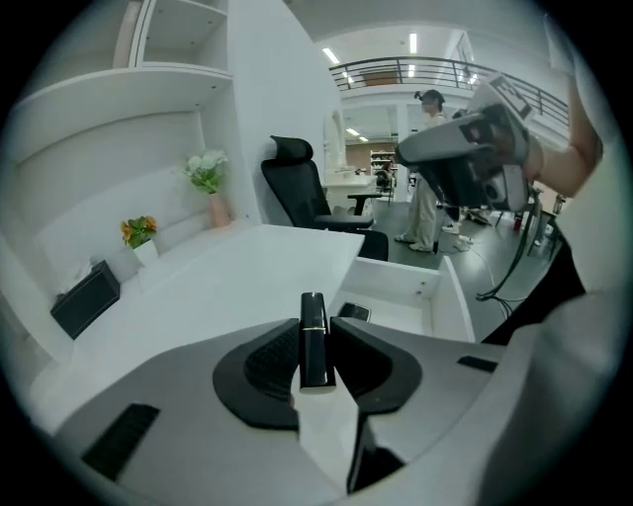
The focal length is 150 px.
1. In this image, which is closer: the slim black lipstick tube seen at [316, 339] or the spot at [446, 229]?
The slim black lipstick tube seen at [316, 339].
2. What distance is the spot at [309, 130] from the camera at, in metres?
1.063 m.
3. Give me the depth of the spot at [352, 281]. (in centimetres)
39.4 cm.
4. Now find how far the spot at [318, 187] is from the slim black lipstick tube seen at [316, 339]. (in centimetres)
107.1 cm.
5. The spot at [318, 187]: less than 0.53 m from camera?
Nope.
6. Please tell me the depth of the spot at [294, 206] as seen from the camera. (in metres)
0.810 m.
